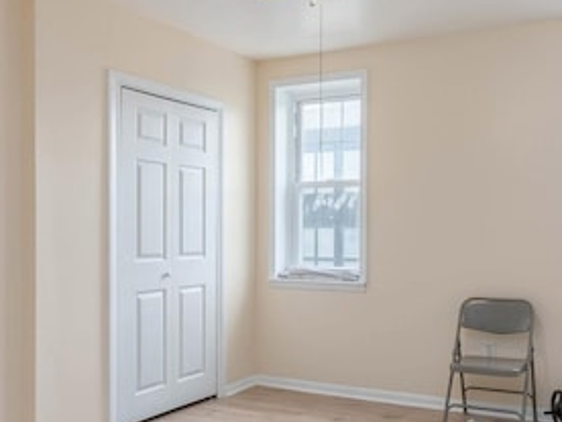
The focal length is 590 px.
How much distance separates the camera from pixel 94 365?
11.9 feet

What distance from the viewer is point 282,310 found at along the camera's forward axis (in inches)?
187

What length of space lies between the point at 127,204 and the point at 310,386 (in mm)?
1950

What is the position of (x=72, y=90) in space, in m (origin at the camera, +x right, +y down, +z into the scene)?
(-1.13, -0.66, 3.53)

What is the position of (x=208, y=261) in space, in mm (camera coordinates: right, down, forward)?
(-500, 379, 4458)

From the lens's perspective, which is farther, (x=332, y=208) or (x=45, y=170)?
(x=332, y=208)

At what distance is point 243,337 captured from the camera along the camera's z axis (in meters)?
4.77

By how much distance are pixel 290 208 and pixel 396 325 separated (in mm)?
1319

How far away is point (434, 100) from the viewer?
13.3ft

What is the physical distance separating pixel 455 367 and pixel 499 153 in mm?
1432

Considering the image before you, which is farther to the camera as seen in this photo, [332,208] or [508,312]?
[332,208]

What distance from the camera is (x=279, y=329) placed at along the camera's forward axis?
475 cm

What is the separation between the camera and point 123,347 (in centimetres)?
381

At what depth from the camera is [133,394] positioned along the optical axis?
3878 mm

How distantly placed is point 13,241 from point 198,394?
174cm

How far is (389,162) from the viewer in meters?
4.24

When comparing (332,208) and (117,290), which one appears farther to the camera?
(332,208)

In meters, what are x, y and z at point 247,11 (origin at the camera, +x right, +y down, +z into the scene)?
(-0.18, -1.23, 3.76)

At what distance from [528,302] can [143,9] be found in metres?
3.04

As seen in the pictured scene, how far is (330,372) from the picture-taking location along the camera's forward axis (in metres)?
4.47

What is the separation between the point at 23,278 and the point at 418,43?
114 inches
